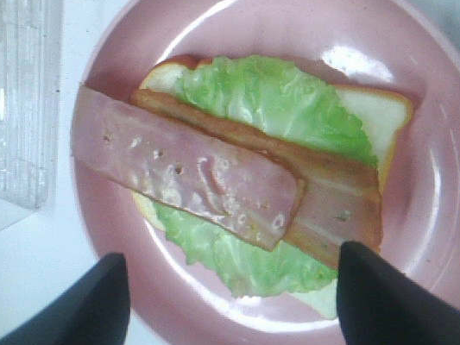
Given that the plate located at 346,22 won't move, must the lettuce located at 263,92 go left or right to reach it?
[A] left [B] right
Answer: [B]
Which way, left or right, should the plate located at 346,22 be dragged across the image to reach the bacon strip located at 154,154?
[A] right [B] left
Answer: [B]
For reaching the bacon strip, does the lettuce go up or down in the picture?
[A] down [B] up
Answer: [A]
